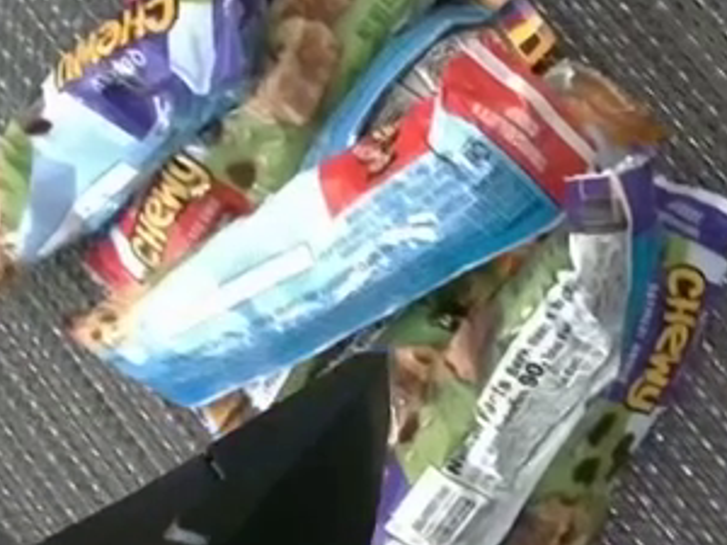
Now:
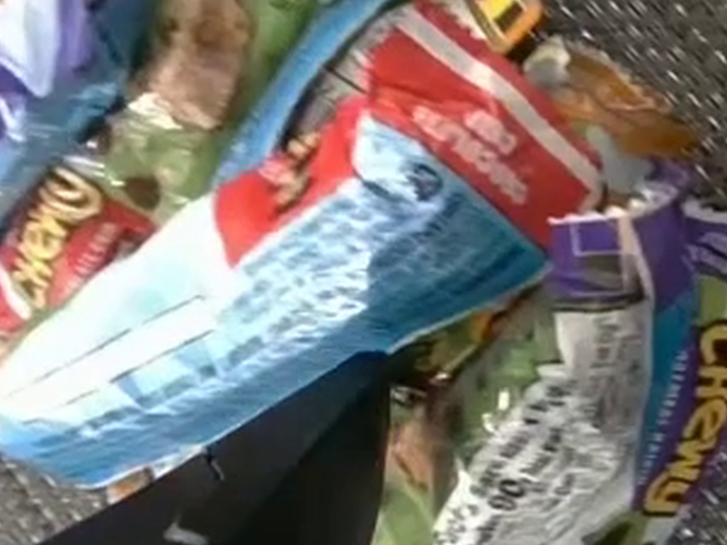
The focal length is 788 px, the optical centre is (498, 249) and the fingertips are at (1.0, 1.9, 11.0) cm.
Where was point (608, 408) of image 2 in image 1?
[603, 304]
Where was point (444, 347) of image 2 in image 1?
[478, 286]
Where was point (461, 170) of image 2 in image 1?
[504, 146]
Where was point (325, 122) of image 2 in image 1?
[396, 118]
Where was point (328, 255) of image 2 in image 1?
[408, 206]
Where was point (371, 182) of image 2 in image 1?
[441, 154]
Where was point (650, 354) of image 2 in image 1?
[630, 269]
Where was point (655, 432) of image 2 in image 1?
[634, 342]
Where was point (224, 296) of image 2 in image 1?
[325, 240]
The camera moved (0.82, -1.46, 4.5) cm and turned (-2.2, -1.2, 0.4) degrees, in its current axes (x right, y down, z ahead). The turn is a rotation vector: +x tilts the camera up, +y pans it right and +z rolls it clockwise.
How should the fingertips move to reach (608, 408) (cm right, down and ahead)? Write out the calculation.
Match in image 1: (603, 304)
Lens distortion: small
Without the rotation = (603, 304) rotated by (2.2, 1.2, -0.4) degrees = (620, 273)
Shift in y = 273 - 408 = -135 px
Pixels from centre = 273 - 249 = 24 px
Depth = (focal length * move down - pixels from centre * move ahead) / shift = (788 * (-1.46) - 24 * 4.5) / (-135) = (-1150.48 - 108) / (-135) = -1258.48 / (-135) = 9.3 cm
Right of the camera = (x - centre x) * depth / focal length = (608 - 498) * 9.3 / 788 = 1.3 cm
Down from the camera = (y - centre y) * depth / focal length = (408 - 249) * 9.3 / 788 = 1.9 cm
From the fingertips = (right, down, depth) - fingertips = (1.3, 1.9, 9.3) - (1.0, 1.9, 11.0) = (0.3, 0.0, -1.7) cm
Between the fingers? yes
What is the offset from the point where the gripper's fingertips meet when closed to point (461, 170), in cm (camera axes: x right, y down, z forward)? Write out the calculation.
Match in image 1: (504, 146)
Lens distortion: small
Without the rotation = (504, 146) rotated by (2.2, 1.2, -0.4) degrees = (520, 115)
Shift in x = 520 - 461 = 59 px
Pixels from centre = 520 - 498 = 22 px
Depth = (focal length * move right - pixels from centre * move ahead) / shift = (788 * 0.82 - 22 * 4.5) / 59 = (646.16 - 99) / 59 = 547.16 / 59 = 9.3 cm
Right of the camera = (x - centre x) * depth / focal length = (461 - 498) * 9.3 / 788 = -0.4 cm
Down from the camera = (y - centre y) * depth / focal length = (170 - 249) * 9.3 / 788 = -0.9 cm
From the fingertips = (right, down, depth) - fingertips = (-0.4, -0.9, 9.3) - (1.0, 1.9, 11.0) = (-1.4, -2.8, -1.7) cm
Between the fingers? no
